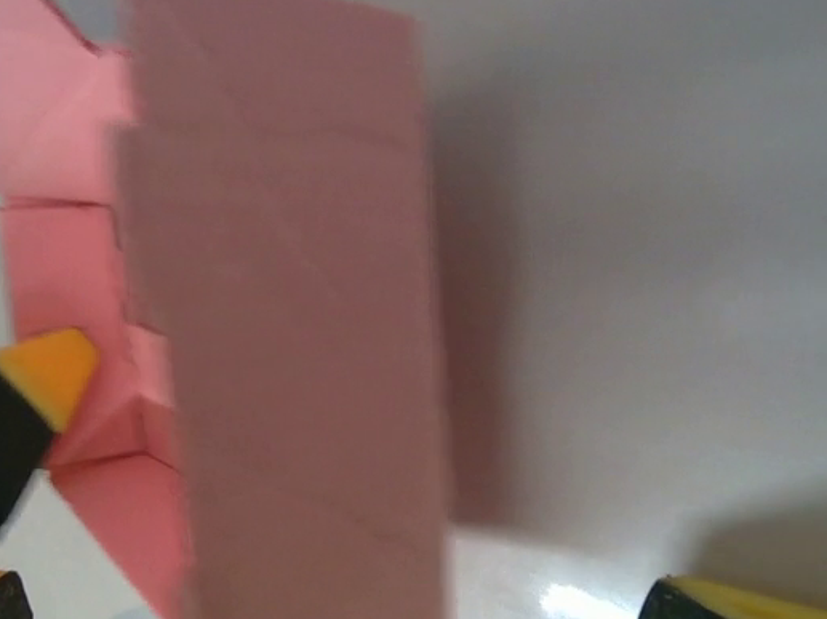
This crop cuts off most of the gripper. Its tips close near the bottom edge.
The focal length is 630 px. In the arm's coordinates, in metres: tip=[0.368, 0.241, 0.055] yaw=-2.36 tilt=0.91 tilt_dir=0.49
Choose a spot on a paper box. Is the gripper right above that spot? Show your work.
Paper box: at (296, 394)
Going straight down, the gripper lands at: (333, 603)
Offset right in the image ~ 0.001 m
Offset up in the image ~ 0.034 m
Image right, in the arm's axes = (cos(yaw), sin(yaw)) = (cos(-2.36), sin(-2.36)) = (-0.710, -0.704)
Image up, in the arm's axes = (-sin(yaw), cos(yaw)) = (0.704, -0.710)
Move = offset right * image right + offset up * image up = 0.001 * (-0.710, -0.704) + 0.034 * (0.704, -0.710) = (0.023, -0.025) m
New position = tip + move = (0.368, 0.241) + (0.023, -0.025) = (0.391, 0.216) m
Length of the move = sqrt(0.023**2 + (-0.025)**2) = 0.034 m
Lined up (within 0.02 m)? 0.034 >= 0.02, so no
